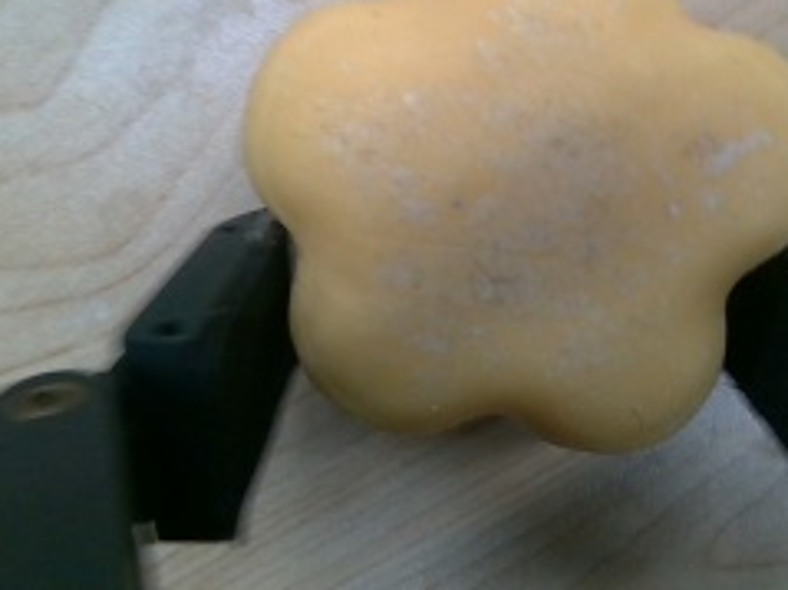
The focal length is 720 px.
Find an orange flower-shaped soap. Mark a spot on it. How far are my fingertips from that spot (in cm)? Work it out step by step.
Where the fingertips would meet: pixel (502, 260), depth ~ 11.2 cm
Orange flower-shaped soap: pixel (539, 153), depth ~ 6.8 cm
Forward = object depth - fingertip depth = 6.8 - 11.2 = -4.4 cm
Right of the fingertips ~ 0.0 cm
Down from the fingertips ~ -1.1 cm
Straight-line distance = sqrt(forward**2 + right**2 + down**2) = sqrt((-4.4)**2 + 0.0**2 + (-1.1)**2) = 4.5 cm
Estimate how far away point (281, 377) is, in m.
0.086
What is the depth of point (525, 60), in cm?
6.7
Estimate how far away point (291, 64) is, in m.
0.070
